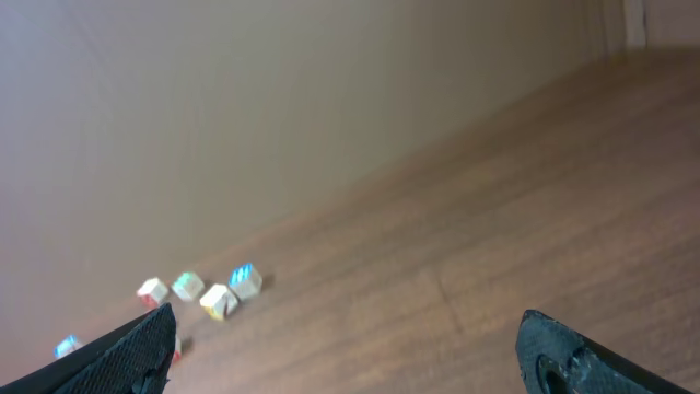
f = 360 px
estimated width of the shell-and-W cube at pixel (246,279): 0.039 meters
